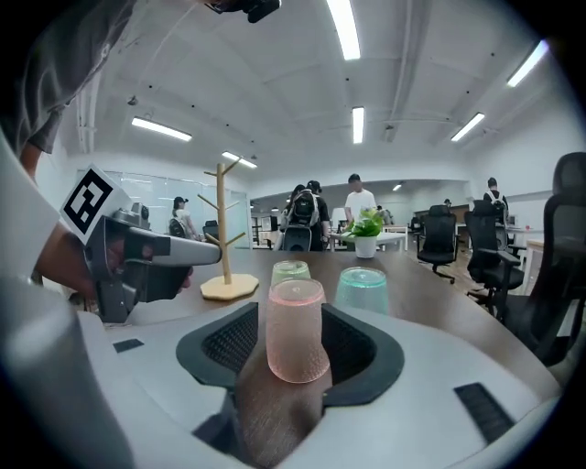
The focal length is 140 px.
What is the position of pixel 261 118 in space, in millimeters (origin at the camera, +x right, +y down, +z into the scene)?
(-724, -2918, 2812)

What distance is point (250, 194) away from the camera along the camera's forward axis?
17.771ft

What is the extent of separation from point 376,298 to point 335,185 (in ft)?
15.161

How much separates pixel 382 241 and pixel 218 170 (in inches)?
54.72

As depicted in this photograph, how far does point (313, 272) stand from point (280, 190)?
4.801m

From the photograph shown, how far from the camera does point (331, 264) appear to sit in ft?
1.768

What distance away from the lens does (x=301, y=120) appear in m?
2.962

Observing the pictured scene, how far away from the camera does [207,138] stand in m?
3.039

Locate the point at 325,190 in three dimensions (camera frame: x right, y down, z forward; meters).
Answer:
(1.362, -1.736, 5.160)

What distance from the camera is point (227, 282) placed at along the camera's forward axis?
0.344 metres

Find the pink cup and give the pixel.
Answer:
(297, 329)

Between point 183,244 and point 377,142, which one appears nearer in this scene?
point 183,244

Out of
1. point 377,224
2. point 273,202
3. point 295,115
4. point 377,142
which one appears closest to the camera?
point 377,224

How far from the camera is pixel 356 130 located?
2221mm

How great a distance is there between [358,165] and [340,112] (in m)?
1.743

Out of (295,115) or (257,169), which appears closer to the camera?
(295,115)

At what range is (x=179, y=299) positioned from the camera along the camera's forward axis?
0.884ft

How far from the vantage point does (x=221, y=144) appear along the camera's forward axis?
342.4 cm
